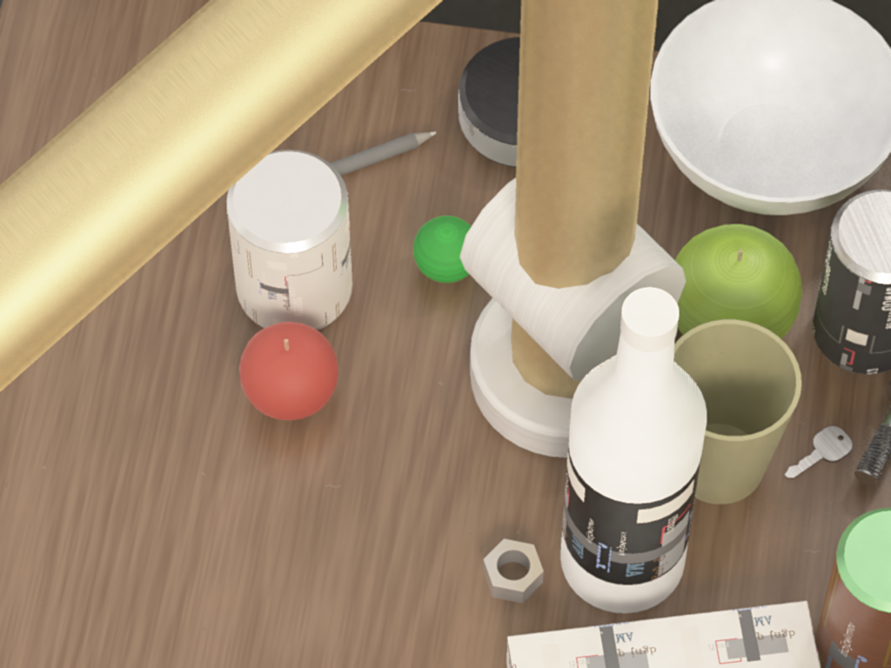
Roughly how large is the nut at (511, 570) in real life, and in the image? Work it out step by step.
Physical size: about 3.6 cm
Edge pixels: (483, 565), (542, 576)
Size in pixels = sqrt((542 - 483)^2 + (576 - 565)^2) = 60 px
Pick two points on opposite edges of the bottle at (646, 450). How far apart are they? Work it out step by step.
Physical size: about 7.5 cm
Edge pixels: (568, 445), (701, 455)
Size in pixels = sqrt((701 - 568)^2 + (455 - 445)^2) = 133 px
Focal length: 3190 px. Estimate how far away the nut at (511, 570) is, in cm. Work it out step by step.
Distance = focal length * physical size / size in pixels = 3190 * 3.6 / 60 = 191.4 cm
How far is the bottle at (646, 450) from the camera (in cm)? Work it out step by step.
Distance = focal length * physical size / size in pixels = 3190 * 7.5 / 133 = 179.9 cm
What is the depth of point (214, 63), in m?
1.433
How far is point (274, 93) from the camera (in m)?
1.438
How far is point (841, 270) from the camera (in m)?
1.918
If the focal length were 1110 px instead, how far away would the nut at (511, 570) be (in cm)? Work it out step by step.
Distance = focal length * physical size / size in pixels = 1110 * 3.6 / 60 = 66.6 cm
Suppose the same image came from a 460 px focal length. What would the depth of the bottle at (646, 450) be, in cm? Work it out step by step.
Distance = focal length * physical size / size in pixels = 460 * 7.5 / 133 = 25.9 cm
